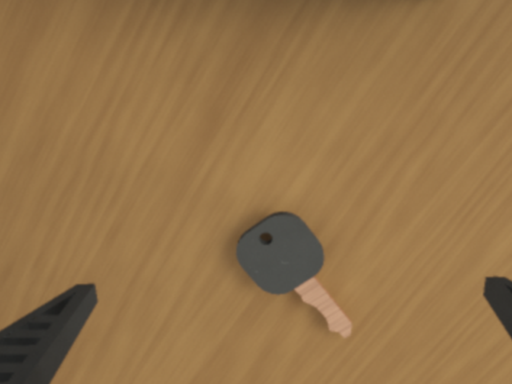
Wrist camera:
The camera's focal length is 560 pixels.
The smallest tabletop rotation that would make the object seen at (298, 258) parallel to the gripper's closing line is 54 degrees.
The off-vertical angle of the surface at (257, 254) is 90 degrees.
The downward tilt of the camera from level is 71 degrees.
